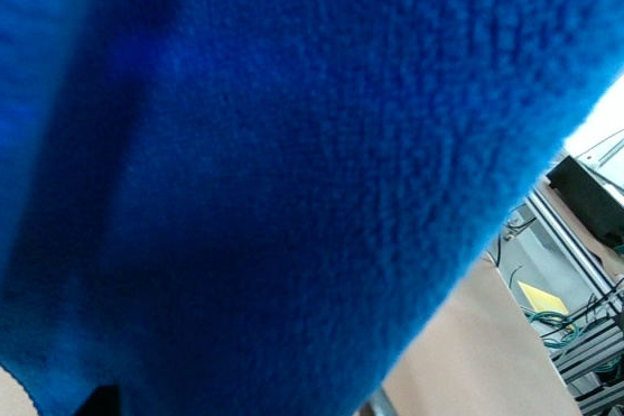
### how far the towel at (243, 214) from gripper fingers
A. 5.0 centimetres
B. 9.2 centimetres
B

